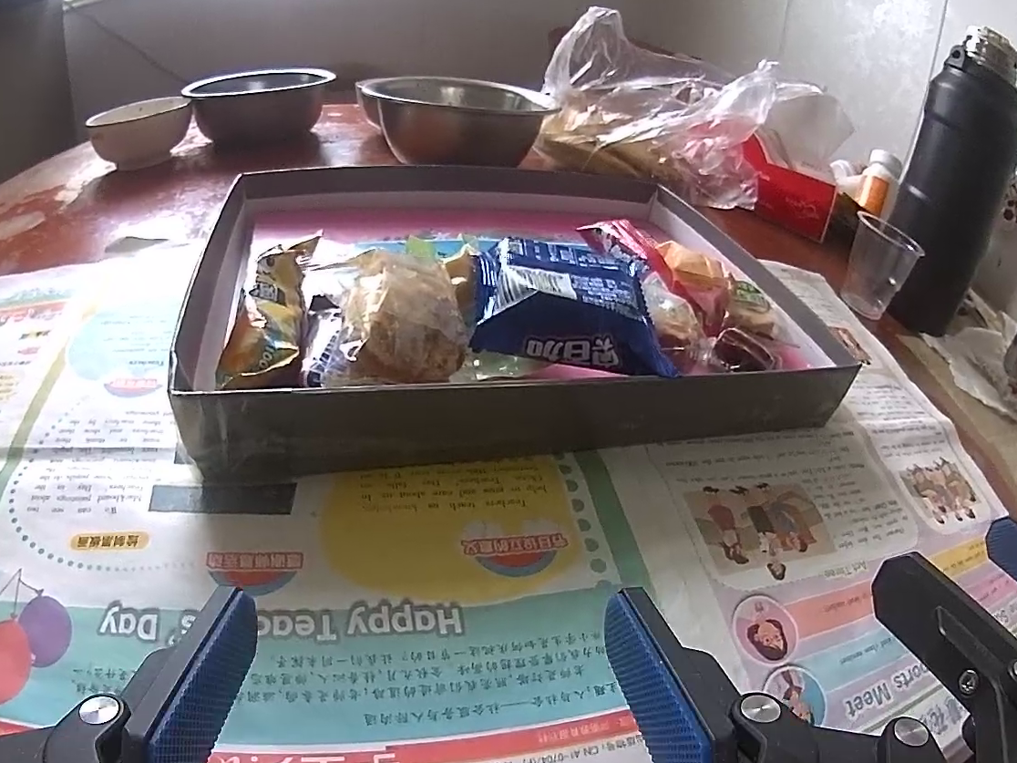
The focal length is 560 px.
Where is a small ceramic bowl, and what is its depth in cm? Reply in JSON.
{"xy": [136, 136], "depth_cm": 41.3}
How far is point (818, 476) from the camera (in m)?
0.217
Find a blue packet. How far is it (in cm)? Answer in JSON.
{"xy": [550, 300], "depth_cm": 18.7}
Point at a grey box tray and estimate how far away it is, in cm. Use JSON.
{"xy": [242, 436], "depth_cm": 17.3}
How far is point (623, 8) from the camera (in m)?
1.100
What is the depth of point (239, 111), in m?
0.449
